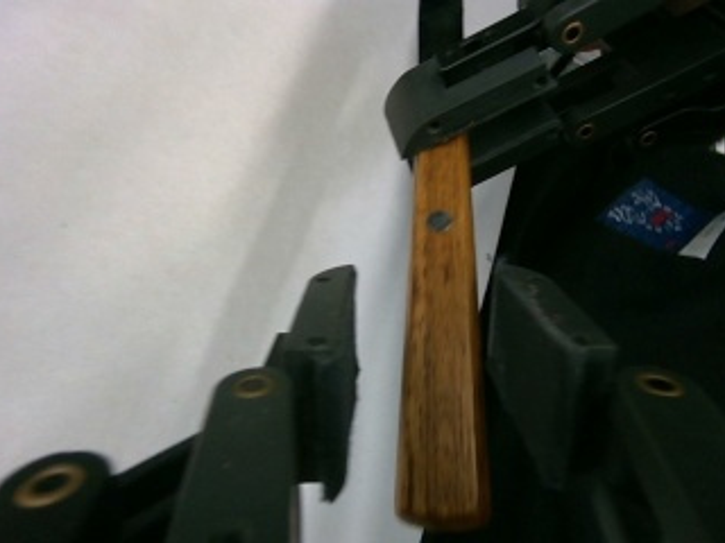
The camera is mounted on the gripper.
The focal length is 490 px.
the surface at [268, 213] camera range - 17.7 centimetres
the surface at [549, 304] camera range - 8.3 centimetres
the surface at [105, 139] camera range - 17.0 centimetres
the surface at [248, 197] camera range - 17.7 centimetres
the surface at [581, 288] camera range - 23.7 centimetres
the surface at [361, 191] camera range - 18.9 centimetres
